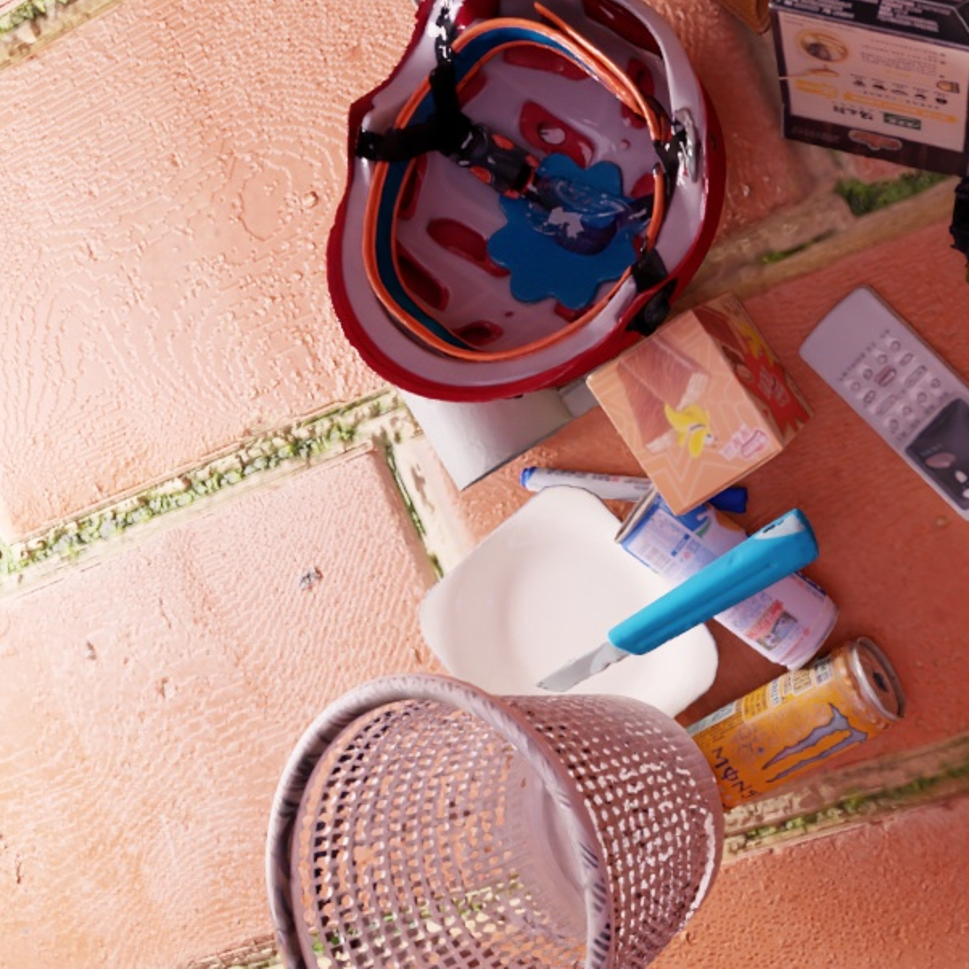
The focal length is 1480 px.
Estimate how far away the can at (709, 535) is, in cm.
88.4
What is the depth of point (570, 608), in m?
0.92
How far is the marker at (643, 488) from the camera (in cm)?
91.9
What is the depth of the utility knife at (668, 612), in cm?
85.8
